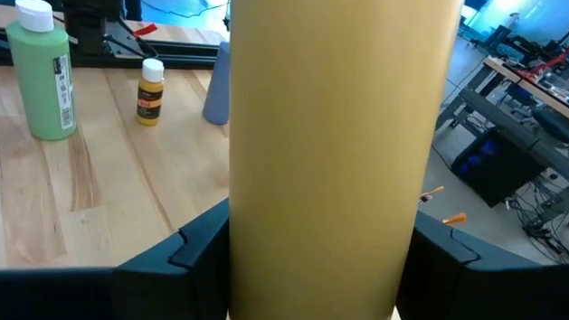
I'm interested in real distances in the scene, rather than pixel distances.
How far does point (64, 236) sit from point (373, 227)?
0.347 m

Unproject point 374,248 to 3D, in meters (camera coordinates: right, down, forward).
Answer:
(0.020, 0.020, 0.066)

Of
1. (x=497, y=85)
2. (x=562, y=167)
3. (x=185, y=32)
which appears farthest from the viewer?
(x=497, y=85)

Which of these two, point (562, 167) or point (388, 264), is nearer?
point (388, 264)

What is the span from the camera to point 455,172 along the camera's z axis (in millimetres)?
2542

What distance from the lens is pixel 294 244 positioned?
2.53 inches

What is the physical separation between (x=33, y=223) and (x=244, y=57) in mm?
355

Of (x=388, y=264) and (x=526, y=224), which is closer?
(x=388, y=264)

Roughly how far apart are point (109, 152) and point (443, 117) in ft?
9.971

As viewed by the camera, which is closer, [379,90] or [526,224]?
[379,90]

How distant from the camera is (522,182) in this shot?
7.269 feet

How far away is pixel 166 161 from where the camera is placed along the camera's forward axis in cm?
41.7

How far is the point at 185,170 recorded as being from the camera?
16.49 inches

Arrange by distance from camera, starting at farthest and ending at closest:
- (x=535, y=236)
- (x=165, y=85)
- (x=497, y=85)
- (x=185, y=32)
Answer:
(x=497, y=85)
(x=535, y=236)
(x=185, y=32)
(x=165, y=85)

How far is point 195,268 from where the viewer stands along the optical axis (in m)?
0.061

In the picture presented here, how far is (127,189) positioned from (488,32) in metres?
5.982

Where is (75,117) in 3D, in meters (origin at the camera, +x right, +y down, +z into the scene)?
(-0.274, -0.056, 0.380)

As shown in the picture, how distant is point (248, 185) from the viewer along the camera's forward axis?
6.7 centimetres

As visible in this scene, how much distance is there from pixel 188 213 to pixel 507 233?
2.611 metres

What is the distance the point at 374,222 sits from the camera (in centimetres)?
6.3

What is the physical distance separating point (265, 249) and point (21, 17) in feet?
1.197

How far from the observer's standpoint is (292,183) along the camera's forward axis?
61mm

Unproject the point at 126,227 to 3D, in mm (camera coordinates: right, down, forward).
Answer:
(-179, 76, 332)
